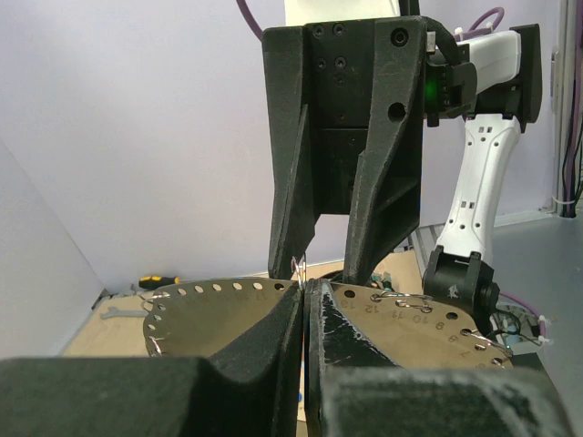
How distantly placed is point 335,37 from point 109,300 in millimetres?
900

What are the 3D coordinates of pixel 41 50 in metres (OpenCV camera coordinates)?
(-0.428, -0.290, 0.719)

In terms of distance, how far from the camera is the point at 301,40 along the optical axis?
182mm

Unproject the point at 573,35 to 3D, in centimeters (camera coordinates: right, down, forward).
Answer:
(42.9, -28.1, 55.2)

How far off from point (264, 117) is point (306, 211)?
56.5cm

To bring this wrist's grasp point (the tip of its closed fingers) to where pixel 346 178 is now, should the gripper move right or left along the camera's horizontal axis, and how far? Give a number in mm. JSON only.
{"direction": "right", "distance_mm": 22}

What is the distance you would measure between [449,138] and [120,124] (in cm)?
61.4

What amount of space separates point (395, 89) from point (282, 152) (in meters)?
0.06

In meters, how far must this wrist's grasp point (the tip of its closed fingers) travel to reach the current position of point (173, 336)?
0.06

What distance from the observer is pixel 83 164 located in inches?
32.49

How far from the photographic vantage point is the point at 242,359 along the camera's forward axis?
8.2 centimetres

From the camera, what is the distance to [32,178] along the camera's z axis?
2.830 feet

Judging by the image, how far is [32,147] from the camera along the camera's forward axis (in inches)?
32.41

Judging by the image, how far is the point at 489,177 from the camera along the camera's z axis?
1.537 feet

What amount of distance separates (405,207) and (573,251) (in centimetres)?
59.4

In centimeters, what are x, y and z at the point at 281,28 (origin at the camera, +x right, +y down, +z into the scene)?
(-0.4, -8.9, 18.5)

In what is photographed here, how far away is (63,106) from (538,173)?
89.9cm

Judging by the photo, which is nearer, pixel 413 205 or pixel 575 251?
pixel 413 205

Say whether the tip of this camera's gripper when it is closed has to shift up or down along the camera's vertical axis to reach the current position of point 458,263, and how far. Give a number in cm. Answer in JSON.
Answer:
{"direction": "down", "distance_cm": 3.0}

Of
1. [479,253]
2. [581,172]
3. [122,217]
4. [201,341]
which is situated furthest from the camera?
[122,217]

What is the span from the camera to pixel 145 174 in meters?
0.82

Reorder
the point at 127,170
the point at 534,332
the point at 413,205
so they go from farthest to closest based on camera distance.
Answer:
the point at 127,170, the point at 534,332, the point at 413,205

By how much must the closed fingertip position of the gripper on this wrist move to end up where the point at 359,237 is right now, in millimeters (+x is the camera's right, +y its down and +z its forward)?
(20, -18, 8)

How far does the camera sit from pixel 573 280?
1.836 feet

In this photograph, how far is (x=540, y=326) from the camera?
1.674ft

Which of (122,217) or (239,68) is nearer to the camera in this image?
(239,68)

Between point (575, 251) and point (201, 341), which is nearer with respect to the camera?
point (201, 341)
